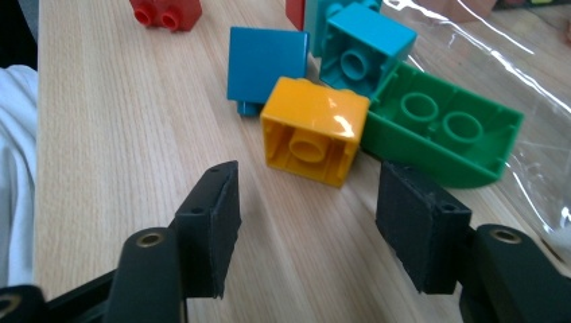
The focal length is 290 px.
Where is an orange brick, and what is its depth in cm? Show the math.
Location: (314, 129)
Edge pixels: (262, 114), (358, 144)
Size in pixels = √((358 - 262)² + (144 - 114)²) = 101 px
Physical size ≈ 3.1 cm
Depth = focal length · physical size / size in pixels = 290 · 3.1 / 101 = 8.9 cm
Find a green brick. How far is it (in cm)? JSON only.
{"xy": [445, 127], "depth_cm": 9.9}
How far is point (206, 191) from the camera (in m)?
0.07
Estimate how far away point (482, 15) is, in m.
0.17
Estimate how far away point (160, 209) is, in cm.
11.0
